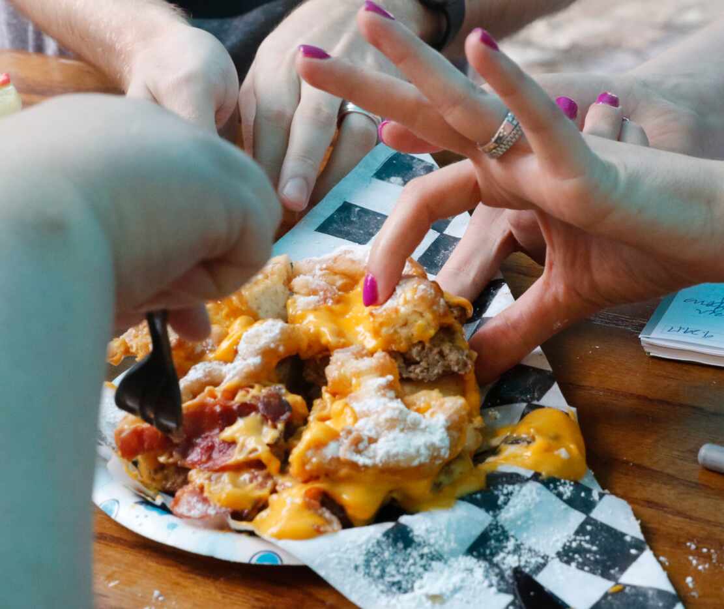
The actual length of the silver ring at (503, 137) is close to 2.1 cm.
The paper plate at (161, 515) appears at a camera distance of 53.0 cm.
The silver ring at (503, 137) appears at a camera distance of 55.6 cm.
